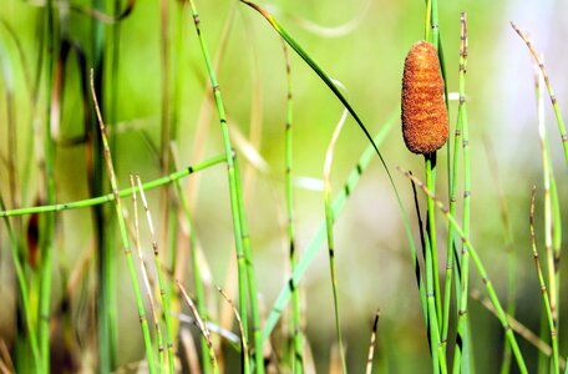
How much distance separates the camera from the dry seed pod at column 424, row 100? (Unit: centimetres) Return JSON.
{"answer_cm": 50}
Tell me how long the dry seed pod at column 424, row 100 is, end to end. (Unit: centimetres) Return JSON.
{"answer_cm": 5}
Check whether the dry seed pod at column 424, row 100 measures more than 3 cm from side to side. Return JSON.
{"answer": false}
